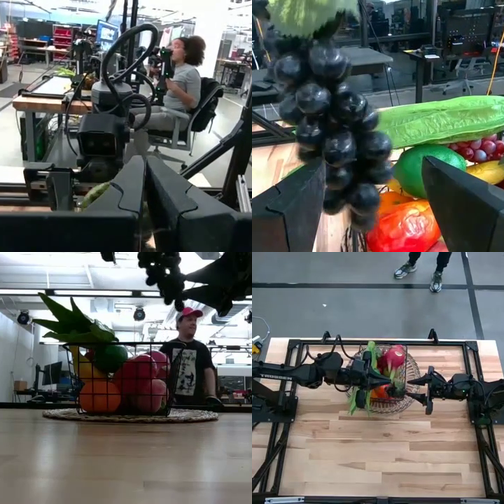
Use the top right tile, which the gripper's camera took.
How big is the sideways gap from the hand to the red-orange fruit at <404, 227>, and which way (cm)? That's 3.7 cm right.
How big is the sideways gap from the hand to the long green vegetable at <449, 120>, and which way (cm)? That's 9.7 cm right.
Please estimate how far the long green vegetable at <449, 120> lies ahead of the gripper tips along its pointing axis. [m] 0.149 m along the approach axis.
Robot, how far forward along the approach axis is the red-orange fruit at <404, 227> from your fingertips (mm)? Close to 75 mm.
